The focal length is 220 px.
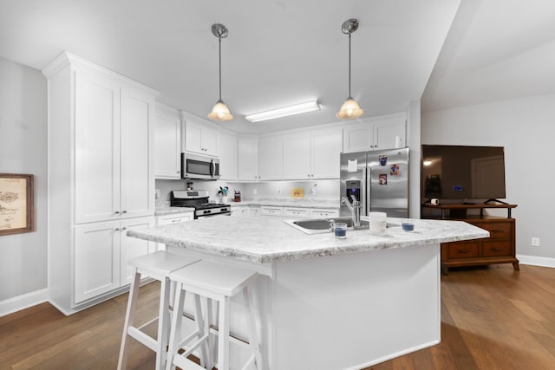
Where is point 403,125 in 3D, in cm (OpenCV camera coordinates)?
(202, -96, 349)

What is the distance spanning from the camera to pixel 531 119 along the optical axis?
10.9 ft

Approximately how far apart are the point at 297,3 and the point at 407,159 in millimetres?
2533

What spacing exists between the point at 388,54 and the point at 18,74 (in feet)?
11.6

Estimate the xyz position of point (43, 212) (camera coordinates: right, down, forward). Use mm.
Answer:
(-2418, 287, 2250)

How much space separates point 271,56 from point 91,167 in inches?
80.6

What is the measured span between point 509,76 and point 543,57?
0.40m

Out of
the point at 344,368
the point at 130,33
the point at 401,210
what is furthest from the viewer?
the point at 401,210

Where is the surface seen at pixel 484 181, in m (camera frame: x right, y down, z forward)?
(3.09, -0.05, 3.25)

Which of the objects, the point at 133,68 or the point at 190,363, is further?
the point at 133,68

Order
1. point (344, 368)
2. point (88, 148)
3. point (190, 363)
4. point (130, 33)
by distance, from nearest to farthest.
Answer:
point (190, 363)
point (344, 368)
point (130, 33)
point (88, 148)

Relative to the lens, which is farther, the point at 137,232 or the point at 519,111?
the point at 519,111

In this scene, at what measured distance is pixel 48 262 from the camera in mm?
2273

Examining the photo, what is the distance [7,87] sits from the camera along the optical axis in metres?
2.05

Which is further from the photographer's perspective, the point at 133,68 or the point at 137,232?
the point at 133,68

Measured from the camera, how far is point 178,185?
12.4 feet

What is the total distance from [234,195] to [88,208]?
9.68 feet

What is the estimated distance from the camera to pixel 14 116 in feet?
6.82

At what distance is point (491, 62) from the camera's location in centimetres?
239

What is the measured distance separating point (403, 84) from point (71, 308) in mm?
4187

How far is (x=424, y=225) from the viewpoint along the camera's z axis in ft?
5.34

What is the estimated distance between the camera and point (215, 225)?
1.68m

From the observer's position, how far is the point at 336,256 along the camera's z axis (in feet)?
4.32
